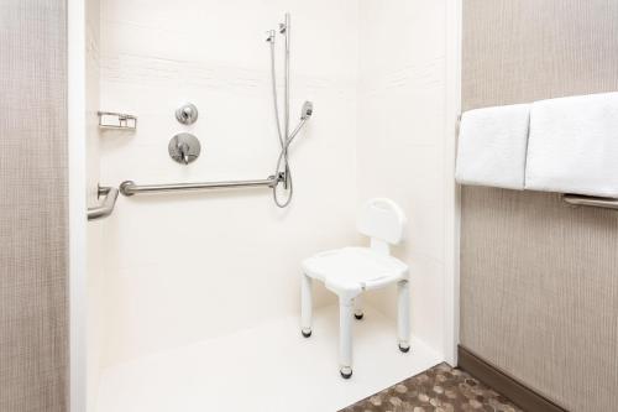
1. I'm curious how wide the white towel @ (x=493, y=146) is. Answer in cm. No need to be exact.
My estimate is 32 centimetres.
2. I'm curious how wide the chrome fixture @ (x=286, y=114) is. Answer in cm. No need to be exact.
My estimate is 19 centimetres.
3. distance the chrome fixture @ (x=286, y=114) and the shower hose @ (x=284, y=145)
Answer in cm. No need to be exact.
Estimated: 16 centimetres.
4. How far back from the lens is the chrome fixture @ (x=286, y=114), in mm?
It's 2054 millimetres away.
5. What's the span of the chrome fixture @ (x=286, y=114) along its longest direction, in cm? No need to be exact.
103 centimetres or so.
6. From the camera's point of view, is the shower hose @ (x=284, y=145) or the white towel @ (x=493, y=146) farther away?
The shower hose.
